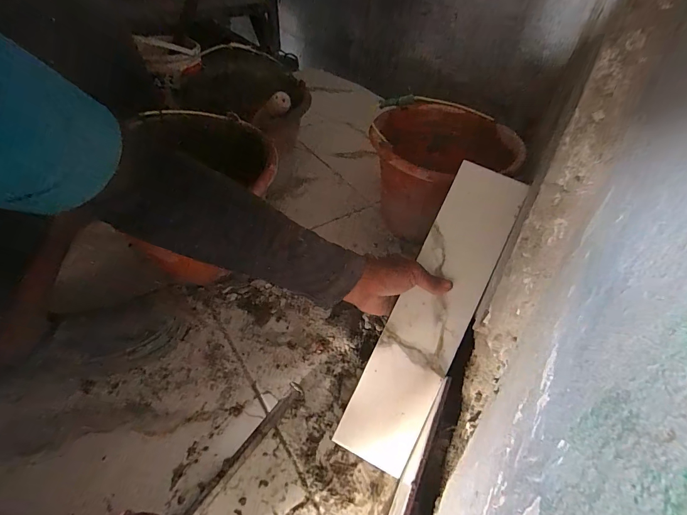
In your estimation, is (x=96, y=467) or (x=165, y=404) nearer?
(x=96, y=467)

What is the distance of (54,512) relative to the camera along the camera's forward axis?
0.39 meters

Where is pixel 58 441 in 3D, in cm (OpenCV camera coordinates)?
(-34.9, 22.5, 44.1)

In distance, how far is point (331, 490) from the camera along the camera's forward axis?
42.3 cm

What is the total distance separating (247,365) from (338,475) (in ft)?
0.64

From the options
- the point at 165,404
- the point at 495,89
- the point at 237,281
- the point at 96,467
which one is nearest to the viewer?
the point at 96,467

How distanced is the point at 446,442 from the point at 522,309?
17.3 centimetres

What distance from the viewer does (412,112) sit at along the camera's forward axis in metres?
0.74

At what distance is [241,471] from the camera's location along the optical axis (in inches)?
16.97

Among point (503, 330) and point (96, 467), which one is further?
point (96, 467)

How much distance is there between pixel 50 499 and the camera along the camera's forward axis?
0.40m

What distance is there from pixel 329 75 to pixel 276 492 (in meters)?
1.30

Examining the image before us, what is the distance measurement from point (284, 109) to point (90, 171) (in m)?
0.43

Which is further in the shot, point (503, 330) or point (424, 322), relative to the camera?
point (424, 322)

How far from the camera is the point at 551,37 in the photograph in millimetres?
1151

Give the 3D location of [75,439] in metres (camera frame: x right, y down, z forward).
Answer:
(-0.329, 0.224, 0.443)

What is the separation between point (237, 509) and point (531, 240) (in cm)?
42.6

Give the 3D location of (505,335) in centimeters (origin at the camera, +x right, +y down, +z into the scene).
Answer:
(15.1, 7.2, 33.6)

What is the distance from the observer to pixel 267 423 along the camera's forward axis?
45.5 cm

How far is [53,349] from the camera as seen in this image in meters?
0.45

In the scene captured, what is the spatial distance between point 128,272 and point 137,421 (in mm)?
294

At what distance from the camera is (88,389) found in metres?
0.48

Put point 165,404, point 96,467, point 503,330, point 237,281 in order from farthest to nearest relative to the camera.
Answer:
point 237,281 → point 165,404 → point 96,467 → point 503,330
